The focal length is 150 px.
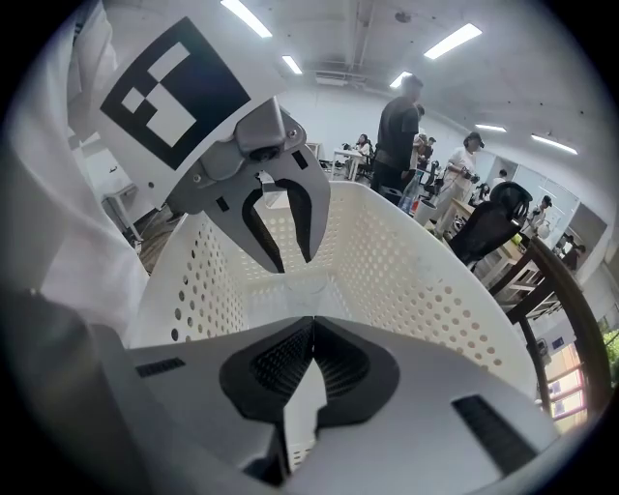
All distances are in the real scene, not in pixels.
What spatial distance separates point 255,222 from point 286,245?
6.14 inches

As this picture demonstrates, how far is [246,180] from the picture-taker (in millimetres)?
95

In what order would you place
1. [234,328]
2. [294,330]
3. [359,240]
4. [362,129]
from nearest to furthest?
1. [294,330]
2. [234,328]
3. [359,240]
4. [362,129]

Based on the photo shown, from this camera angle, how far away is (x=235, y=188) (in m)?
0.095

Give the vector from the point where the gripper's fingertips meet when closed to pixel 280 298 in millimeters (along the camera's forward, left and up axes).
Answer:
(198, 67, -63)

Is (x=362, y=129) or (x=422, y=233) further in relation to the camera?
(x=362, y=129)

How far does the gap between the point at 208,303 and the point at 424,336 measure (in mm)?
277

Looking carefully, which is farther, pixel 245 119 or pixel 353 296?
pixel 353 296

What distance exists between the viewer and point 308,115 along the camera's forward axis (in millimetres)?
4115

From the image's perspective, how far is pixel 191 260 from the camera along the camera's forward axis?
126 mm

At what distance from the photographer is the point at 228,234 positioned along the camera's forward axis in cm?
11.4

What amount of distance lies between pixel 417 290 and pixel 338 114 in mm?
5840

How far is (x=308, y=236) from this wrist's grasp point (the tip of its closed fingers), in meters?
0.072

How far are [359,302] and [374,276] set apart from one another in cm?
8.2

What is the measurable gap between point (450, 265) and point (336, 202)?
19.9 centimetres

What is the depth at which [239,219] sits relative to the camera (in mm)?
110

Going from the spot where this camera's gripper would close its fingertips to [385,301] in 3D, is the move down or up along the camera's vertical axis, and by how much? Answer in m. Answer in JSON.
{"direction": "down", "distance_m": 0.039}

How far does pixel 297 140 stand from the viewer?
91mm

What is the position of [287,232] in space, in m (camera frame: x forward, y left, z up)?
(0.263, 0.049, 0.024)

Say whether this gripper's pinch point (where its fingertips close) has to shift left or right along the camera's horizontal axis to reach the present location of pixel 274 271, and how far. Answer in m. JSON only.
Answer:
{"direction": "left", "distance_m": 0.036}

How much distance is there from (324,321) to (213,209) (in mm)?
119

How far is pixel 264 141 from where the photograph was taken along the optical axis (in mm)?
68

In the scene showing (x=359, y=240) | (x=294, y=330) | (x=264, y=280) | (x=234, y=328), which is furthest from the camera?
(x=264, y=280)

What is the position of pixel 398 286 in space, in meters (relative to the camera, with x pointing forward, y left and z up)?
(0.193, -0.124, -0.061)

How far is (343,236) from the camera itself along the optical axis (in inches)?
12.18

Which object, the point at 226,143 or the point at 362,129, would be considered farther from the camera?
the point at 362,129

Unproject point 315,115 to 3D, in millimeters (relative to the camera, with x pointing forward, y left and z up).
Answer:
(4068, -37, 4505)
